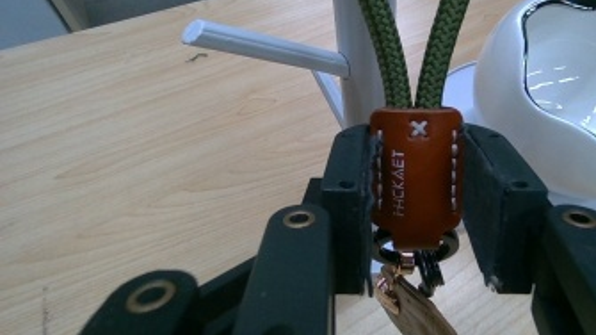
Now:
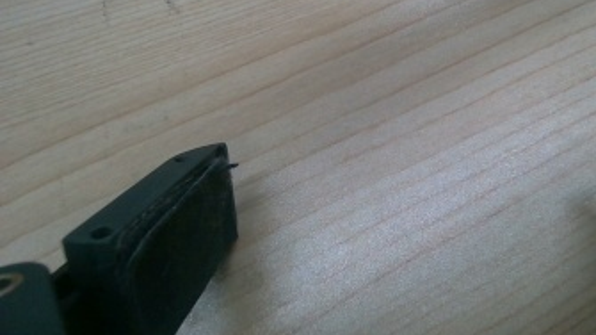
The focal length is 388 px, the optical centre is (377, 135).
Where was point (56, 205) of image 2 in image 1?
out of view
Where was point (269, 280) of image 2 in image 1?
out of view
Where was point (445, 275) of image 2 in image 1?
out of view
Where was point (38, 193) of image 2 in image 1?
out of view
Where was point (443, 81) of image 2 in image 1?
out of view
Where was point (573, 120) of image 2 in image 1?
out of view
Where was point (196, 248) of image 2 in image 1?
on the gripper
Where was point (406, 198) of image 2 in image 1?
out of view
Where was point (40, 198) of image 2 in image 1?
out of view
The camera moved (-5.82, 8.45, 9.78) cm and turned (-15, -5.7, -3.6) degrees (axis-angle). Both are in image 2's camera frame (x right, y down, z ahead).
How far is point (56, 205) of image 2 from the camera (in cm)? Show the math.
Match in image 1: out of view, so can't triangulate
Depth by eye: about 10.0 cm
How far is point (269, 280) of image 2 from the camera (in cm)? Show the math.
Match in image 1: out of view, so can't triangulate
Depth by eye: about 9.1 cm
